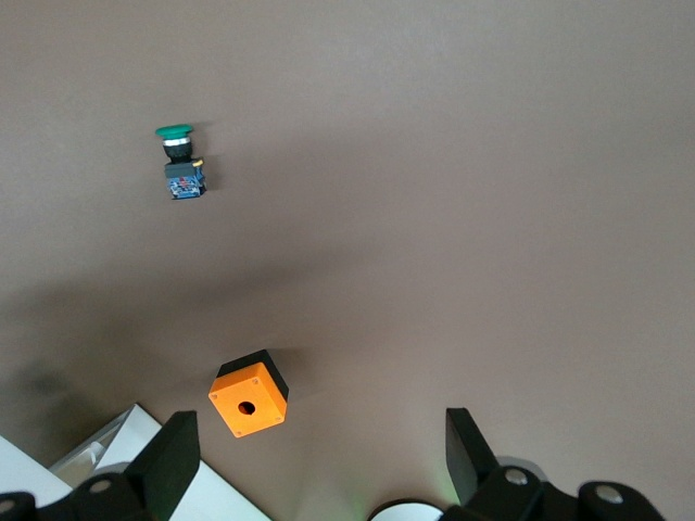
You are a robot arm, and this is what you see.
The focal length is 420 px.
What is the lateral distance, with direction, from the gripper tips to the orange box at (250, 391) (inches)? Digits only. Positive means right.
-4.4
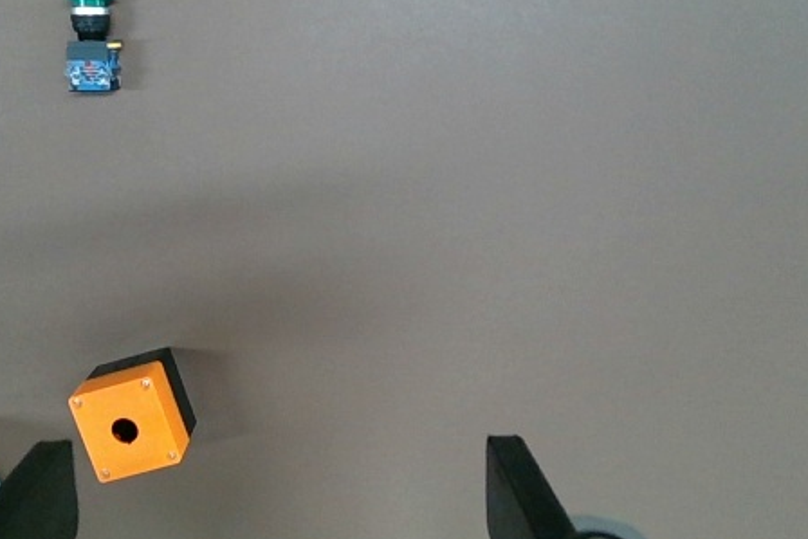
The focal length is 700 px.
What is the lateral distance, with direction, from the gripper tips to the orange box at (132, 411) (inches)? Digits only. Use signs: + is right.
-5.6
